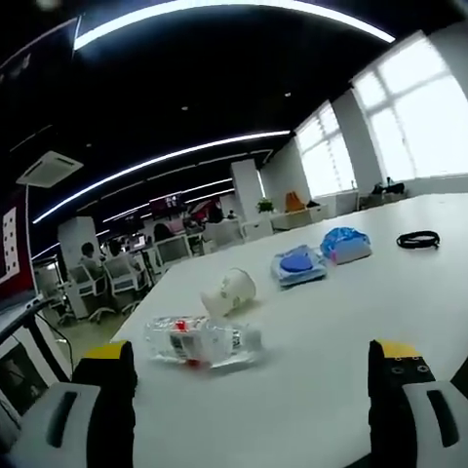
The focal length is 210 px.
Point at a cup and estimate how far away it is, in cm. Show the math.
Location: (236, 290)
Edge pixels: (205, 306), (251, 278)
Size in the image = sqrt((251 - 205)^2 + (306 - 278)^2) = 54 px
Real size ≈ 9.9 cm
Depth = focal length * real size / size in the image = 210 * 9.9 / 54 = 38.5 cm
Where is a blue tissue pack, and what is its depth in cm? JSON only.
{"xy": [299, 265], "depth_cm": 50.1}
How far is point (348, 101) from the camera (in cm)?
273.4
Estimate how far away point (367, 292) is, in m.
0.306
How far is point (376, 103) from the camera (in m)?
2.213
